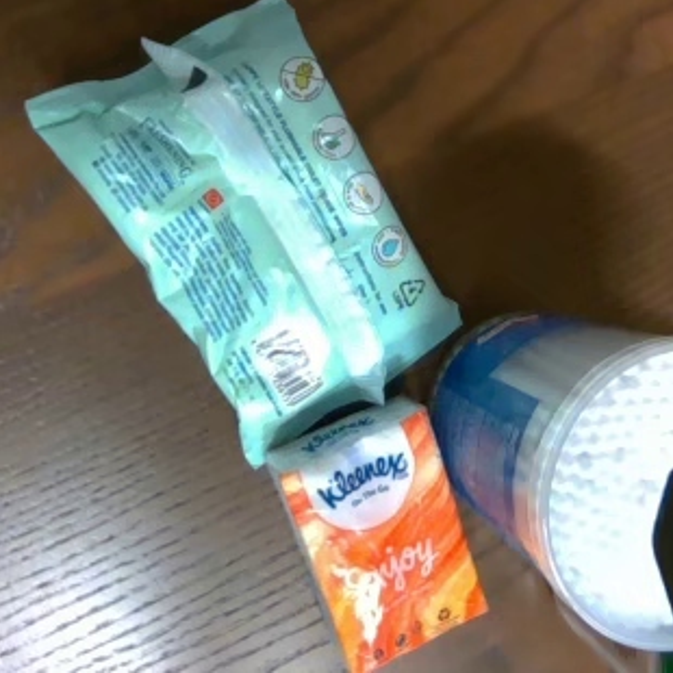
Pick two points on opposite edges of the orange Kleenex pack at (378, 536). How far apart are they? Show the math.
Real size: about 5.1 cm
Edge pixels: (312, 563), (457, 506)
Apparent size = sqrt((457 - 312)^2 + (563 - 506)^2) = 156 px
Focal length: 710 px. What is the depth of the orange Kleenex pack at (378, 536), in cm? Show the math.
Depth = focal length * real size / apparent size = 710 * 5.1 / 156 = 23.2 cm
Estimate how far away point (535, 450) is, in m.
0.18
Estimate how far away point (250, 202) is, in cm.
20.8
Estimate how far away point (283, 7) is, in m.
0.21
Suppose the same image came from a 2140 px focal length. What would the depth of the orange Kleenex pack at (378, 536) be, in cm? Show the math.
Depth = focal length * real size / apparent size = 2140 * 5.1 / 156 = 70.0 cm
